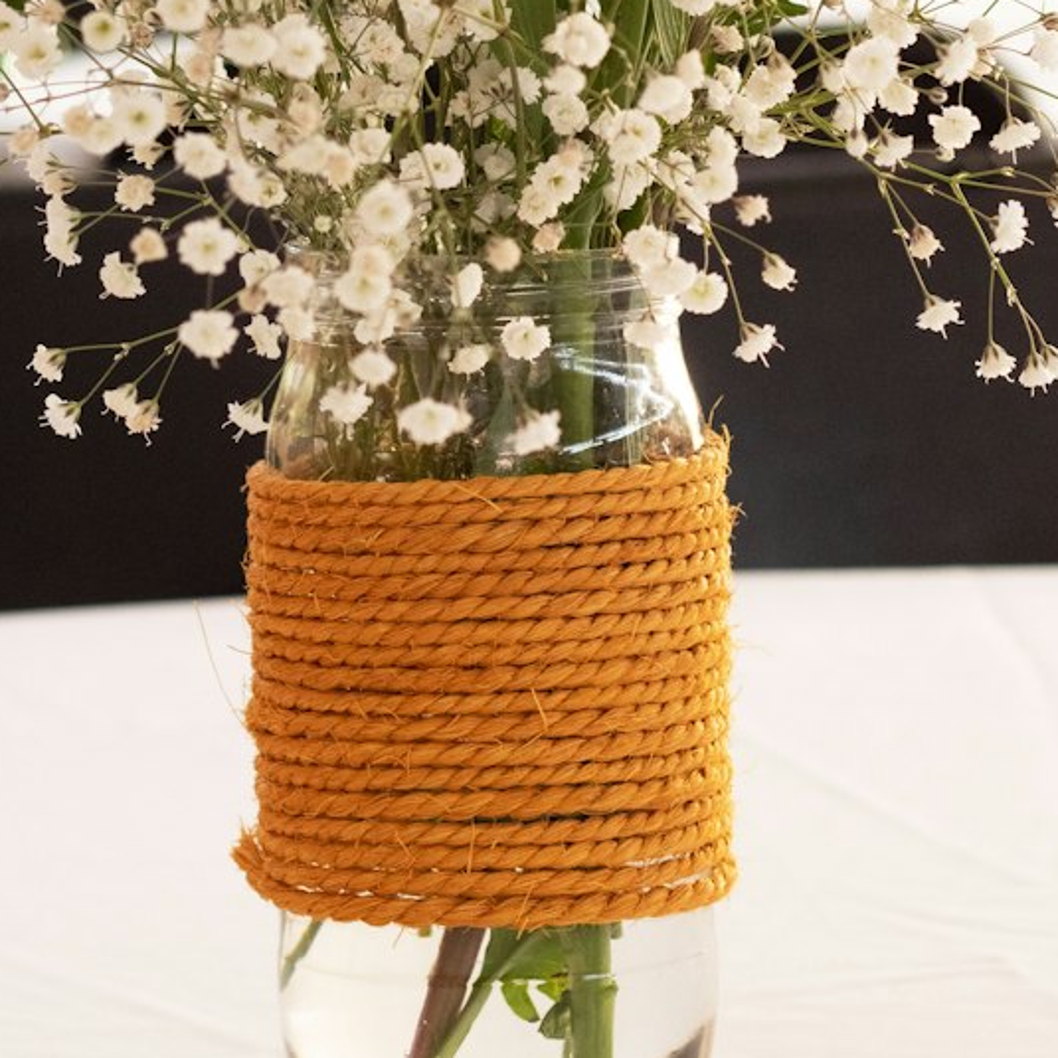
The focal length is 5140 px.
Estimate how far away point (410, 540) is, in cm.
96.5
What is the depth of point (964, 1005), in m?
1.06
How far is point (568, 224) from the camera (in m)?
0.97
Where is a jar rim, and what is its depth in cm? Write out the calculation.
Location: (499, 285)
Endpoints: (287, 262), (673, 305)
Size in pixels = sqrt((673 - 287)^2 + (305 - 262)^2) = 388 px
Actual size ≈ 7.3 cm
Depth = focal length * actual size / size in pixels = 5140 * 7.3 / 388 = 96.7 cm
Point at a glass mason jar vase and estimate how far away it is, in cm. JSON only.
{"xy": [532, 985], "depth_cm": 96.8}
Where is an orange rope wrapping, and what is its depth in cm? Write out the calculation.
Location: (493, 695)
Endpoints: (256, 736), (722, 653)
Size in pixels = sqrt((722 - 256)^2 + (736 - 653)^2) = 473 px
Actual size ≈ 8.9 cm
Depth = focal length * actual size / size in pixels = 5140 * 8.9 / 473 = 96.7 cm
